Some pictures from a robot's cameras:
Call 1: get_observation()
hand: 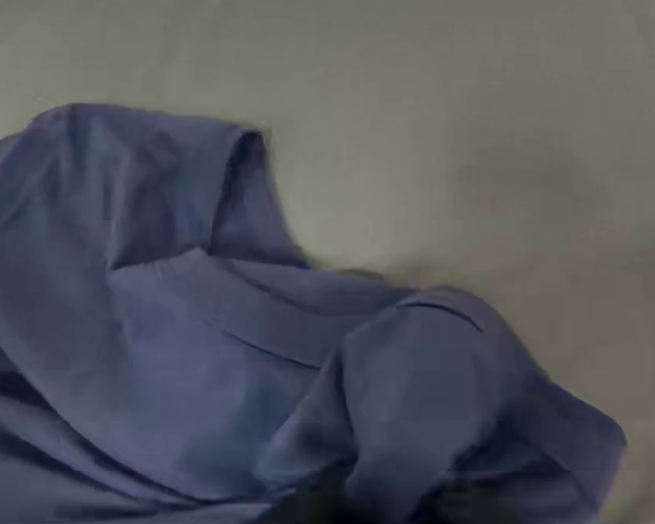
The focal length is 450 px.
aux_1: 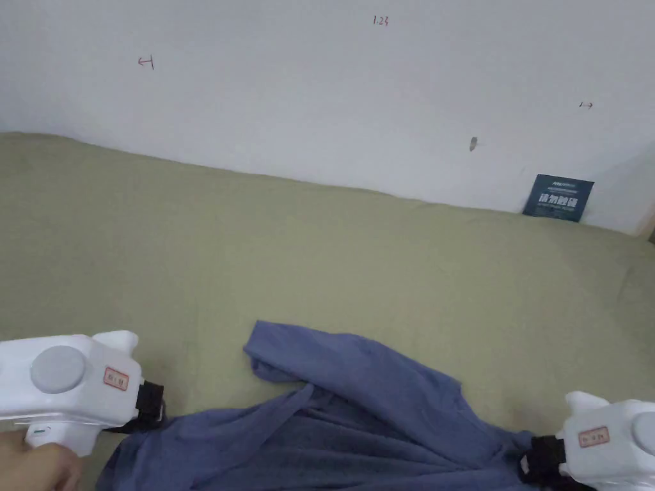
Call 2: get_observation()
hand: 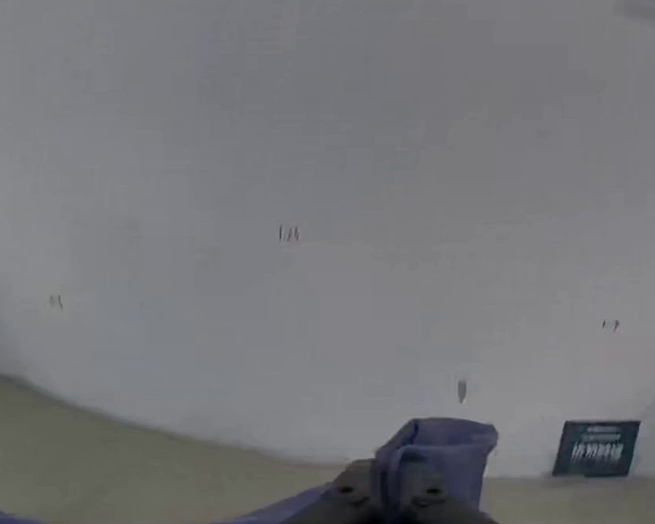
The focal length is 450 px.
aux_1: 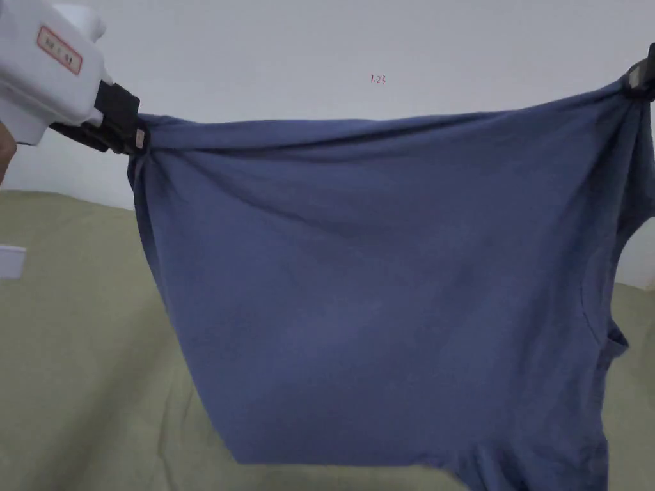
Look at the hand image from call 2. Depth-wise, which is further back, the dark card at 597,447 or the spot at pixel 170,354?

The spot at pixel 170,354.

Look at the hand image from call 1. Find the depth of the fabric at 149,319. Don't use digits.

Seven inches.

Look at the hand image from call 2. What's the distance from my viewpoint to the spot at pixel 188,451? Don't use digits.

Thirty-five inches.

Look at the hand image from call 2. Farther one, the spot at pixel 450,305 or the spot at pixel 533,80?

The spot at pixel 450,305.

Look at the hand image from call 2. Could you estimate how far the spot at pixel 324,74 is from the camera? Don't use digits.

Twenty-eight inches.

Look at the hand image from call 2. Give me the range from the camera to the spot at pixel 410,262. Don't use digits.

Thirty inches.

